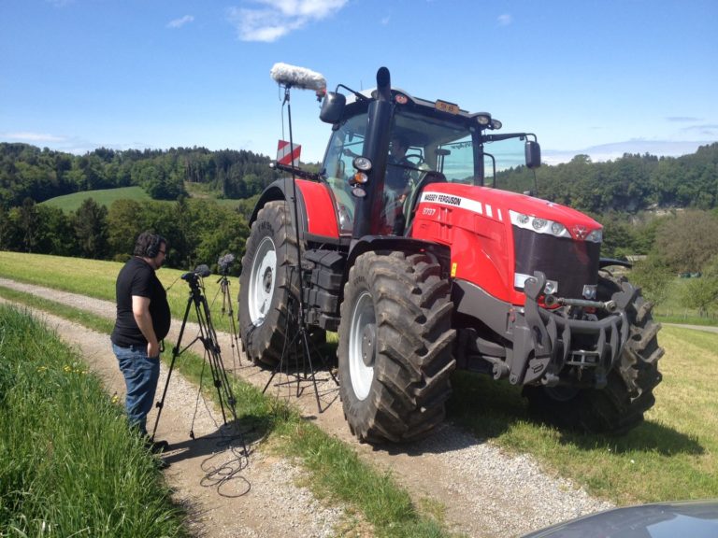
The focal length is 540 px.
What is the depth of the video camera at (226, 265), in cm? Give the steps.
Endpoints: (230, 252), (220, 274)
Real size ≈ 29.3 cm
Size in the image = √((230 - 220)² + (274 - 252)²) = 24 px
Distance = focal length · real size / size in the image = 540 · 29.3 / 24 = 659.2 cm
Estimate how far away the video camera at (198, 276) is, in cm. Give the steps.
Endpoints: (184, 281), (209, 267)
Real size ≈ 25.3 cm
Size in the image = √((209 - 184)² + (281 - 267)²) = 29 px
Distance = focal length · real size / size in the image = 540 · 25.3 / 29 = 471.1 cm
